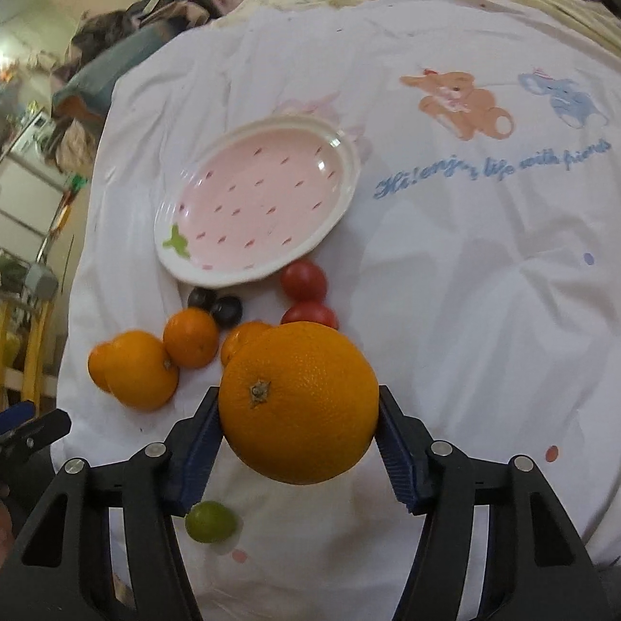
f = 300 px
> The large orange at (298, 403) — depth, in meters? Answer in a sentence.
The z-distance from the camera to the large orange at (298, 403) is 0.086 m.
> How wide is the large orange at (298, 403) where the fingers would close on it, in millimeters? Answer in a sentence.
The large orange at (298, 403) is approximately 55 mm in width.
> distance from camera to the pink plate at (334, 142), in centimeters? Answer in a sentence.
Relative to the camera, the pink plate at (334, 142) sits at a depth of 23.0 cm.
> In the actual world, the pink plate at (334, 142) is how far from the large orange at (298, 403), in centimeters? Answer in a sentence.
The large orange at (298, 403) lies at a distance from the pink plate at (334, 142) of about 23.4 cm.
